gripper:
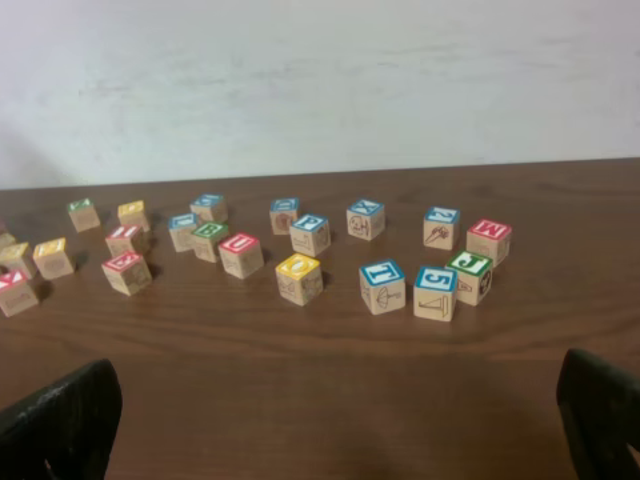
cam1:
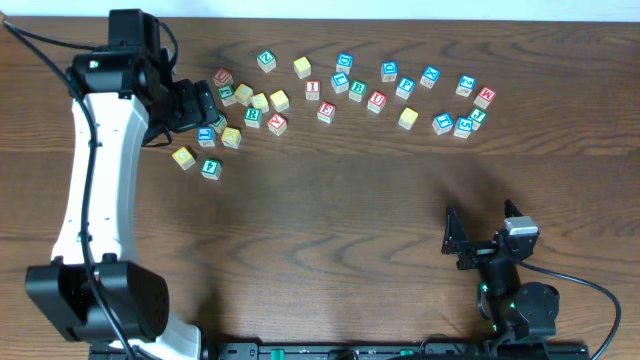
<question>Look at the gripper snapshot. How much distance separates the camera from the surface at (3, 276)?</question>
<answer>It's about 42.1 centimeters away.</answer>
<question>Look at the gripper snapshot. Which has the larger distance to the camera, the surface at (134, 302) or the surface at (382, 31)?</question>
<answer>I think the surface at (382, 31).</answer>
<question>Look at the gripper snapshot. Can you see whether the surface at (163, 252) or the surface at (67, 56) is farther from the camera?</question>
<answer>Probably the surface at (67, 56).</answer>
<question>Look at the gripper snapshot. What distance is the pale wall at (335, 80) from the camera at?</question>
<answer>Looks like 56.4 centimeters.</answer>
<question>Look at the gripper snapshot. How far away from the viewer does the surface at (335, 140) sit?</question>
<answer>Its depth is about 60.5 centimeters.</answer>
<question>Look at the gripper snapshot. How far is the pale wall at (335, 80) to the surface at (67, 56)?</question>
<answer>Estimated: 37.0 centimeters.</answer>
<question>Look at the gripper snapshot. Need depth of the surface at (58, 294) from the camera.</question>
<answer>About 44.3 centimeters from the camera.</answer>
